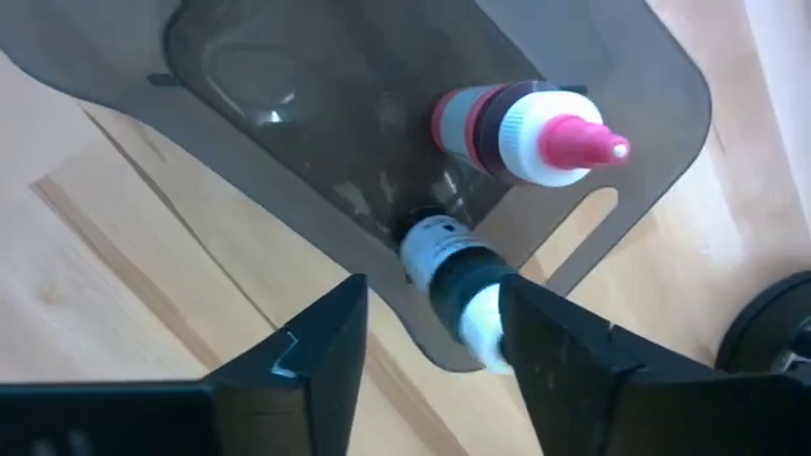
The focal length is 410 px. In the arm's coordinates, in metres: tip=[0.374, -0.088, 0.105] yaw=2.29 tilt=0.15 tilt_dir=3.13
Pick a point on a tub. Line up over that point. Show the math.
Tub: at (317, 114)
Going straight down, the gripper lands at: (412, 232)
Offset right in the picture ~ -0.042 m
Offset up in the picture ~ 0.049 m
Picture right, in the arm's axes = (cos(yaw), sin(yaw)) = (cos(2.29), sin(2.29)) = (-0.659, 0.752)
Picture up, in the arm's axes = (-sin(yaw), cos(yaw)) = (-0.752, -0.659)
Move = offset right * picture right + offset up * picture up = -0.042 * (-0.659, 0.752) + 0.049 * (-0.752, -0.659) = (-0.009, -0.064) m
New position = tip + move = (0.374, -0.088) + (-0.009, -0.064) = (0.365, -0.152) m
Length of the move = sqrt((-0.009)**2 + (-0.064)**2) = 0.065 m
Already lined up (within 0.02 m)? 0.065 >= 0.02, so no
